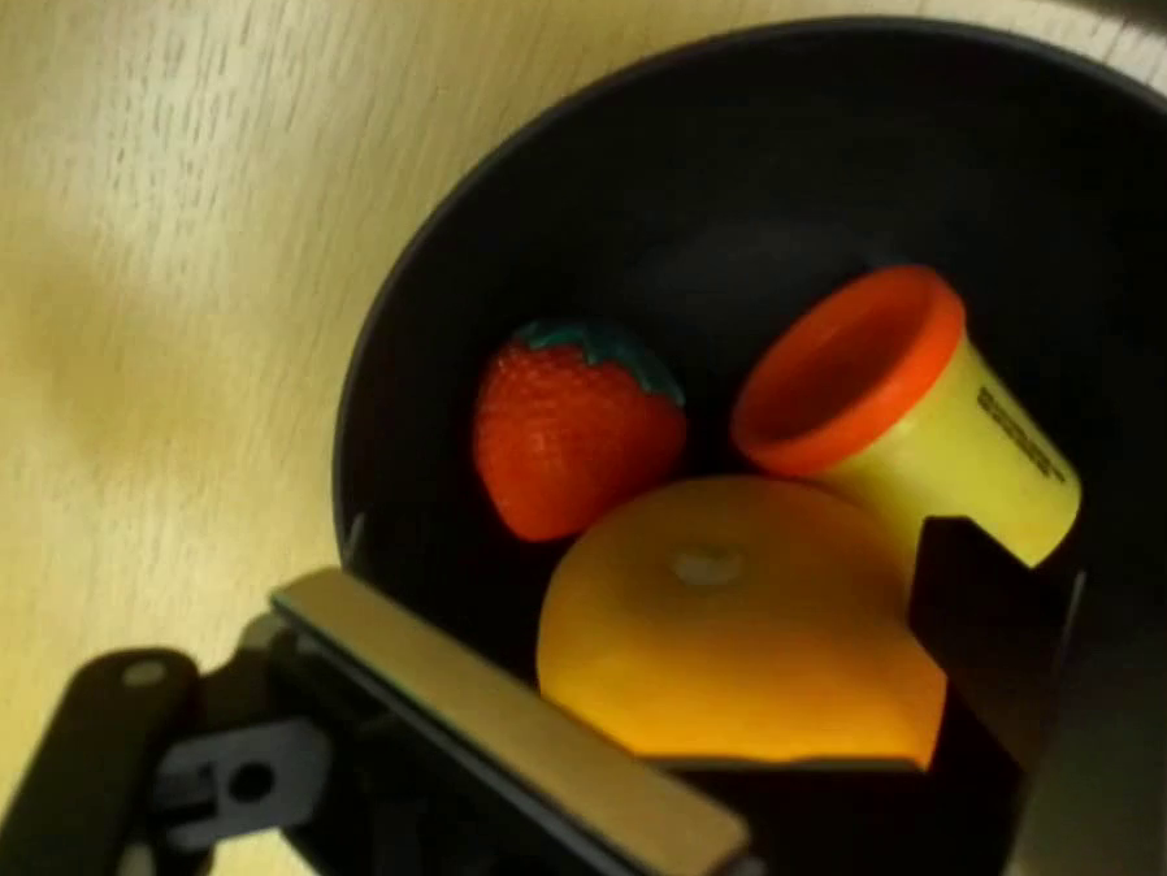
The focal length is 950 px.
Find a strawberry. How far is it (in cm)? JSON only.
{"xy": [578, 425], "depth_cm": 19.4}
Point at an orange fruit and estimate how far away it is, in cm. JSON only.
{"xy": [729, 650], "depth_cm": 15.6}
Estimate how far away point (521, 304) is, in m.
0.206
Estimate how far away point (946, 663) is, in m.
0.151
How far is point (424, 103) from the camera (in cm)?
21.6
